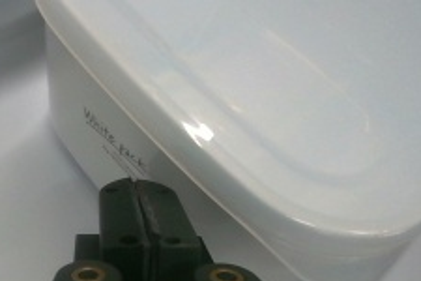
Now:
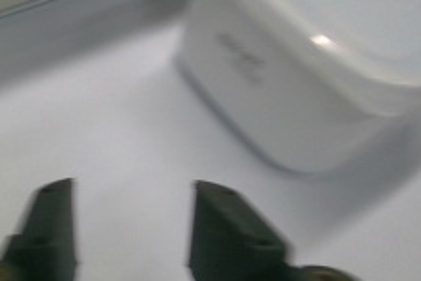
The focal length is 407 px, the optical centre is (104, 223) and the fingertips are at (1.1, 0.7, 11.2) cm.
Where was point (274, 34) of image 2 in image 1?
[148, 134]
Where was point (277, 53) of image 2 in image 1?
[156, 154]
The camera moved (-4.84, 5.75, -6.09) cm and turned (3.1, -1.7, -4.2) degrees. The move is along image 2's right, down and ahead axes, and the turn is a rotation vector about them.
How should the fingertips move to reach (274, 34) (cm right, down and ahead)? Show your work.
Match in image 1: (148, 134)
Lens distortion: small
With the camera's turn undone = (148, 134) rotated by (-3.1, 1.7, 4.2) degrees = (165, 160)
Disparity in y = 160 - 34 = 126 px
Pixels from centre = 160 - 223 = -63 px
Depth = (focal length * move down - pixels from centre * move ahead) / disparity = (407 * 5.75 - (-63) * (-6.09)) / 126 = (2340.25 - 383.67) / 126 = 1956.58 / 126 = 15.5 cm
Right of the camera = (x - centre x) * depth / focal length = (274 - 104) * 15.5 / 407 = 6.5 cm
Down from the camera = (y - centre y) * depth / focal length = (34 - 223) * 15.5 / 407 = -7.2 cm
From the fingertips = (right, down, depth) - fingertips = (6.5, -7.2, 15.5) - (1.1, 0.7, 11.2) = (5.4, -7.9, 4.3) cm
Would closing now pinch that exact spot? no
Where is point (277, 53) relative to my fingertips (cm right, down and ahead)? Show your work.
Match in image 1: (156, 154)
Lens distortion: small
With the camera's turn undone = (156, 154) rotated by (-3.1, 1.7, 4.2) degrees = (172, 181)
Disparity in y = 181 - 53 = 128 px
Pixels from centre = 181 - 223 = -42 px
Depth = (focal length * move down - pixels from centre * move ahead) / disparity = (407 * 5.75 - (-42) * (-6.09)) / 128 = (2340.25 - 255.78) / 128 = 2084.47 / 128 = 16.3 cm
Right of the camera ≈ 7.0 cm
Down from the camera ≈ -6.9 cm
From the fingertips = (right, down, depth) - fingertips = (7.0, -6.9, 16.3) - (1.1, 0.7, 11.2) = (5.9, -7.6, 5.1) cm
Would closing now pinch that exact spot? no
